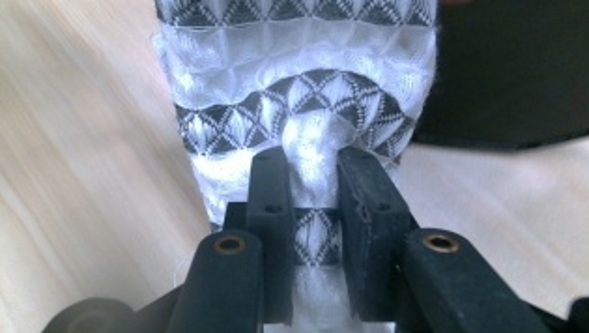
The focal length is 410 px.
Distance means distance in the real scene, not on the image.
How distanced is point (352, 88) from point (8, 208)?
0.485 ft

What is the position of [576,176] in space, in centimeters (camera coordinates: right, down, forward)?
(11.5, 0.4, 17.1)

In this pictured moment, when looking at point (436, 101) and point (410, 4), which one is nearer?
point (410, 4)

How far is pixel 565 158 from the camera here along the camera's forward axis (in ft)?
0.57

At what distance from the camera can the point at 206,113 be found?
98 millimetres

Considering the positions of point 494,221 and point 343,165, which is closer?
point 343,165

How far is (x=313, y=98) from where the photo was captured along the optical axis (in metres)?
0.10

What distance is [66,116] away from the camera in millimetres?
173

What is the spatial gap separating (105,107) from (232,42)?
0.359 feet

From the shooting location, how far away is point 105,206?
6.29 inches

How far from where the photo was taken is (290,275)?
7.8 centimetres

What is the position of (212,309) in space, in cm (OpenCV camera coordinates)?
(-1.1, 1.9, 5.5)

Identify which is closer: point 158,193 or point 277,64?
point 277,64

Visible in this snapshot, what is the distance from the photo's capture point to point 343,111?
0.314 ft

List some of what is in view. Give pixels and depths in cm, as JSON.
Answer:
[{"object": "bunched white patterned cloth", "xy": [296, 53], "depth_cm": 9.5}]

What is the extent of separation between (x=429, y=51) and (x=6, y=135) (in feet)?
0.57

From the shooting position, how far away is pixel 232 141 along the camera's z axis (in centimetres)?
9.8

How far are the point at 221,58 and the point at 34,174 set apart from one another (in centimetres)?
11.9
